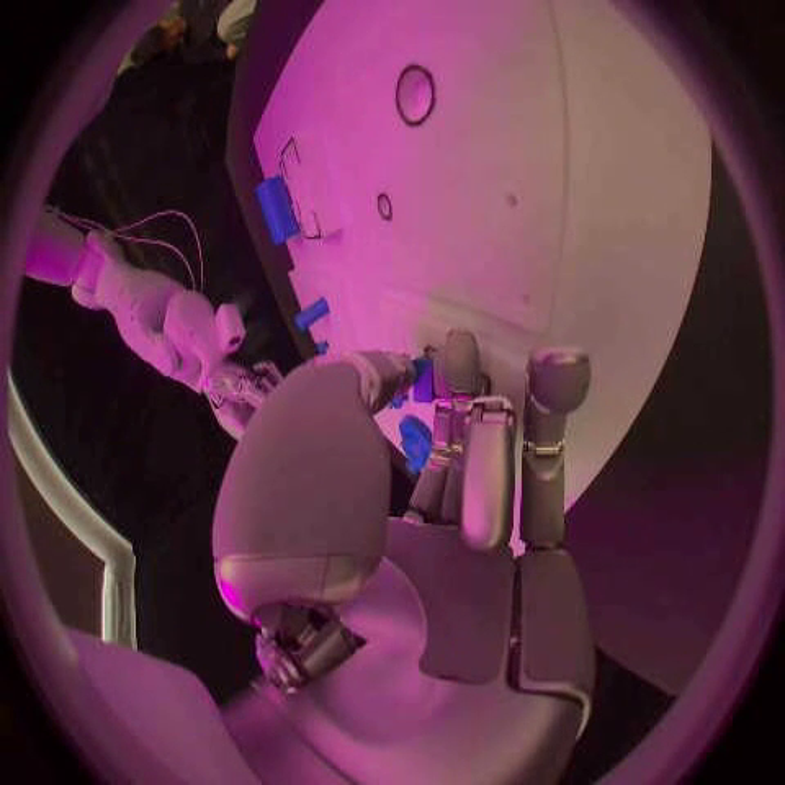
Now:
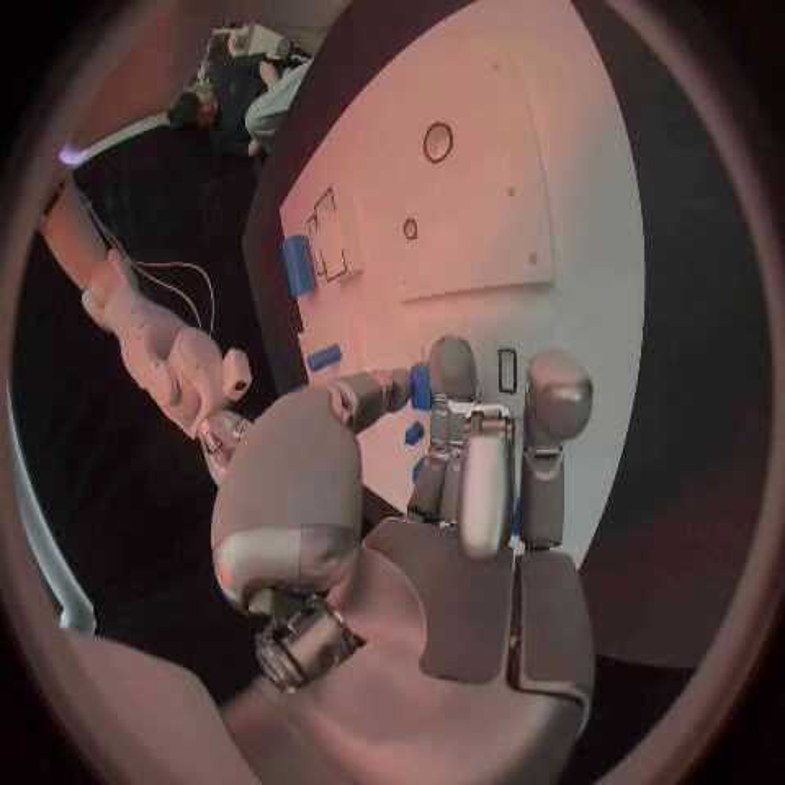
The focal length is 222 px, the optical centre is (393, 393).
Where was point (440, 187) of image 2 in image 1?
[420, 162]
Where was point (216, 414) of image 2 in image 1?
[217, 371]
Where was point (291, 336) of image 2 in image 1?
[283, 269]
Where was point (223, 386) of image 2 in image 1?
[219, 344]
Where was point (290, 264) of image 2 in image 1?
[266, 214]
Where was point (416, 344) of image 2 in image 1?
[397, 327]
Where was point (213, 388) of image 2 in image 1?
[210, 348]
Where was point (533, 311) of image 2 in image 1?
[522, 353]
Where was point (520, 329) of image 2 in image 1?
[504, 365]
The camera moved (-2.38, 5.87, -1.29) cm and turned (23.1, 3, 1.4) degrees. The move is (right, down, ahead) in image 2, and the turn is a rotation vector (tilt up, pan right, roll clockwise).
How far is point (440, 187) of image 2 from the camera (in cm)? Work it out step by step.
Same point in image 1: (420, 162)
Lens distortion: too large to triangulate
Depth ≈ 11.3 cm
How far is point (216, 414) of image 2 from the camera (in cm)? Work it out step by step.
Same point in image 1: (217, 371)
Lens distortion: too large to triangulate
Depth ≈ 22.4 cm
